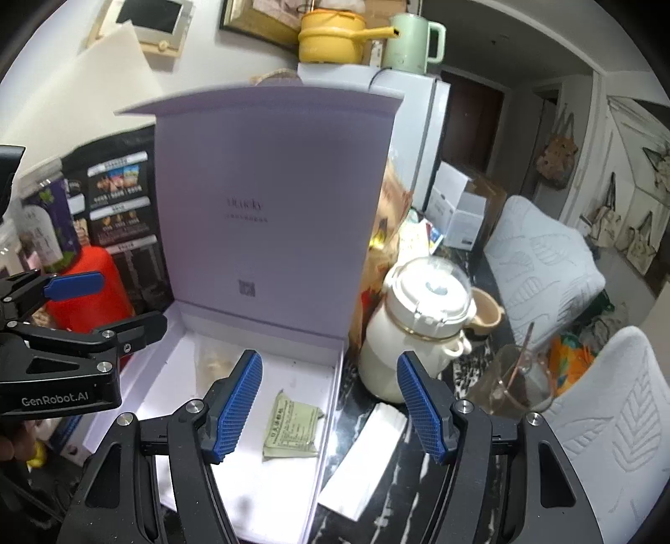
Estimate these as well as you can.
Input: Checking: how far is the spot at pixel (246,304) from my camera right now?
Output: 27.3 cm
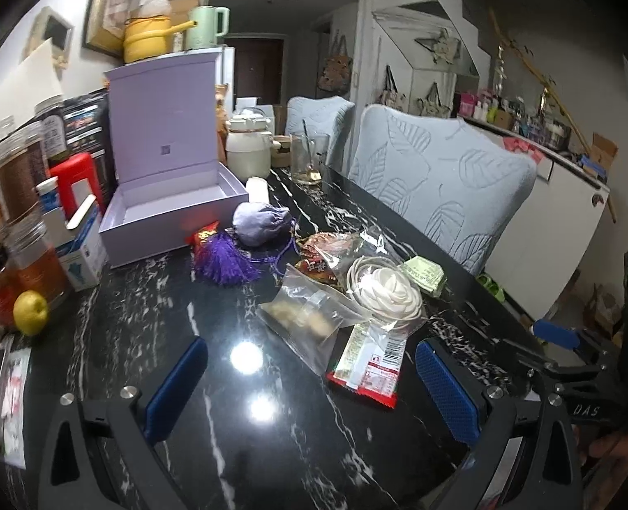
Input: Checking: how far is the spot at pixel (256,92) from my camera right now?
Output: 326.0 cm
